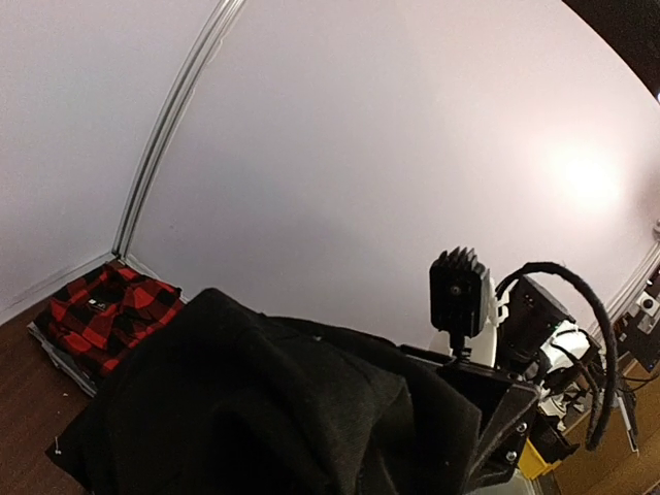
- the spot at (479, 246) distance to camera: 62.6 centimetres
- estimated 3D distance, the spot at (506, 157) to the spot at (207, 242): 60.7 centimetres
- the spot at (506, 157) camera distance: 56.5 centimetres
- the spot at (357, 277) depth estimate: 66.8 centimetres
